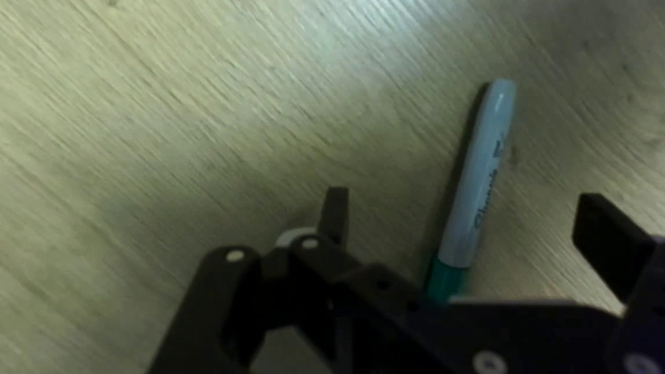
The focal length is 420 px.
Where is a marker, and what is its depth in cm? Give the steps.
Position in the image: (451, 263)
Edge pixels: (458, 186), (491, 196)
Apparent size = sqrt((491 - 458)^2 + (196 - 186)^2) = 34 px
Actual size ≈ 1.6 cm
Depth = focal length * actual size / apparent size = 420 * 1.6 / 34 = 19.8 cm
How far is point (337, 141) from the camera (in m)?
0.197
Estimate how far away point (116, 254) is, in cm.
19.9
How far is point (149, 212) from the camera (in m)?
0.196
